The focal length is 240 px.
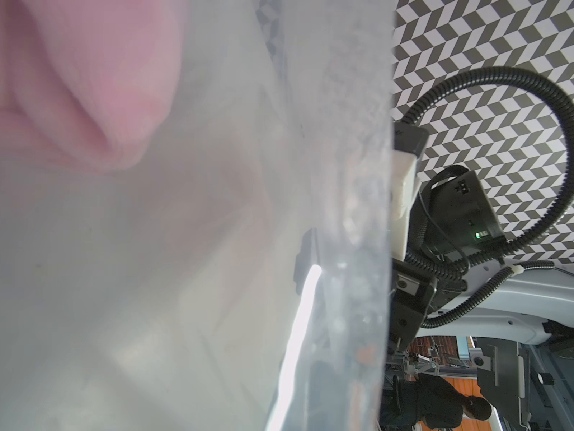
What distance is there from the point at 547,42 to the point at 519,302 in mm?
460

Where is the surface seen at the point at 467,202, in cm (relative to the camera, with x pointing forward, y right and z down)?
(21.7, 15.5, -1.1)

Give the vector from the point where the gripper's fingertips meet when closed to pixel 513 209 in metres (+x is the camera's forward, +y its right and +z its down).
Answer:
(0.558, 0.585, -0.066)

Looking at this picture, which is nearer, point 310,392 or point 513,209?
point 310,392

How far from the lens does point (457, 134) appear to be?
577 mm

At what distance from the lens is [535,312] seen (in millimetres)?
302

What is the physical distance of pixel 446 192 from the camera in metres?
0.230

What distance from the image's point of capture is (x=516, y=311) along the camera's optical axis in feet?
0.994

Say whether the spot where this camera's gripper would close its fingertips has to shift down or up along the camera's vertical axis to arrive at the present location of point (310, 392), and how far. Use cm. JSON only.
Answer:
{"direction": "down", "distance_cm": 2.3}

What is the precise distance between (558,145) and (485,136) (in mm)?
138

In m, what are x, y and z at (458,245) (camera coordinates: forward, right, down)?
(0.222, 0.151, 0.025)

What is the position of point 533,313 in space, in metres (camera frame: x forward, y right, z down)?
(0.304, 0.297, 0.111)

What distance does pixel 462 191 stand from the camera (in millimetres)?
222

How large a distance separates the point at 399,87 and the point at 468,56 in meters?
0.121

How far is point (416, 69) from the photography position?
0.520m

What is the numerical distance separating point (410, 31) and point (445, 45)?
0.233ft

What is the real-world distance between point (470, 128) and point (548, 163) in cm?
18.9

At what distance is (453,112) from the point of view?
1.814 feet

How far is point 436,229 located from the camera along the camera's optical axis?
0.734 ft

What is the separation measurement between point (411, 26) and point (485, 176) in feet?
1.236

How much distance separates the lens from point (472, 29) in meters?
0.470
